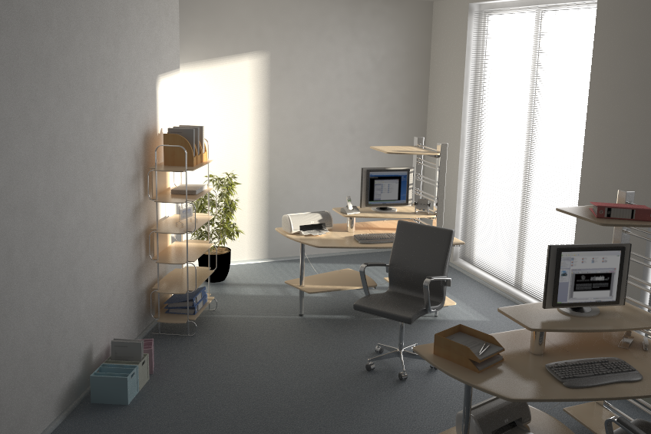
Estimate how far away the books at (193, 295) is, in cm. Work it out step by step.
Edges: (165, 303), (207, 294)
Actual size ≈ 36.9 cm
Apparent size = sqrt((207 - 165)^2 + (303 - 294)^2) = 43 px
Focal length ≈ 680 px
Depth = focal length * actual size / apparent size = 680 * 36.9 / 43 = 583.5 cm
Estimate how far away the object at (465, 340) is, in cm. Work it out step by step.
Edges: (434, 336), (504, 349)
Actual size ≈ 38.5 cm
Apparent size = sqrt((504 - 434)^2 + (349 - 336)^2) = 71 px
Depth = focal length * actual size / apparent size = 680 * 38.5 / 71 = 368.7 cm
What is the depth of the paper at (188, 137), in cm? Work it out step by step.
Edges: (168, 128), (198, 153)
Actual size ≈ 31.3 cm
Apparent size = sqrt((198 - 168)^2 + (153 - 128)^2) = 39 px
Depth = focal length * actual size / apparent size = 680 * 31.3 / 39 = 545.7 cm
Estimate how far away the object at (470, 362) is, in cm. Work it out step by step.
Edges: (433, 351), (502, 360)
Actual size ≈ 37.6 cm
Apparent size = sqrt((502 - 433)^2 + (360 - 351)^2) = 70 px
Depth = focal length * actual size / apparent size = 680 * 37.6 / 70 = 365.3 cm
